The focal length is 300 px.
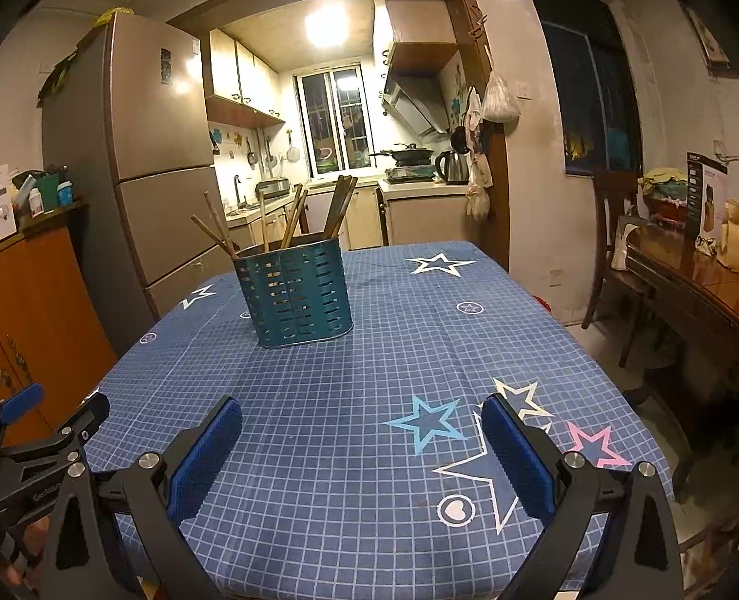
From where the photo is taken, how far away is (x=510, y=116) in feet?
3.460

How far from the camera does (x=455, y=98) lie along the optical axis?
5.233 feet

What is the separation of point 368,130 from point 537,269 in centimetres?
265.7

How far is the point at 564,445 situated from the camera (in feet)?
0.658

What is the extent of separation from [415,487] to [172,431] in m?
0.279

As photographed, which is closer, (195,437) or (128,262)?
(195,437)

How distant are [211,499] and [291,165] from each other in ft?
11.580

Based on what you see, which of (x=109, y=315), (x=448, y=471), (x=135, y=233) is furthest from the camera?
(x=109, y=315)

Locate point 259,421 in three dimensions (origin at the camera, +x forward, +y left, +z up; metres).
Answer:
(0.287, 0.118, -0.130)

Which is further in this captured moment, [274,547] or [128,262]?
[128,262]

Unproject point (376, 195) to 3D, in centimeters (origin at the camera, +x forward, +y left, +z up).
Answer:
(286.4, -7.0, 104.0)

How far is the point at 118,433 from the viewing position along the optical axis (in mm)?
264

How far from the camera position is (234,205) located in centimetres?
242.3

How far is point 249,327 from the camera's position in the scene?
49.0cm

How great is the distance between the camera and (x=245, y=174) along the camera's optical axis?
2.717m

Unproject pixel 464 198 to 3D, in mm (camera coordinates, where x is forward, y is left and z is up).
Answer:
(1541, -526, 561)

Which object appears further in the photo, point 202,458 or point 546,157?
point 546,157

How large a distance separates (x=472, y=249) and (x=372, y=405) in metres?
0.550

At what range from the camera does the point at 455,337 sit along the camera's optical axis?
0.384 meters

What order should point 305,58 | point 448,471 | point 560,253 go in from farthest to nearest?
point 305,58, point 560,253, point 448,471

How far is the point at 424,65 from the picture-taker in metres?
1.549

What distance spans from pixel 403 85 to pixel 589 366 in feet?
7.160

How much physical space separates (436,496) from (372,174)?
337.3 cm
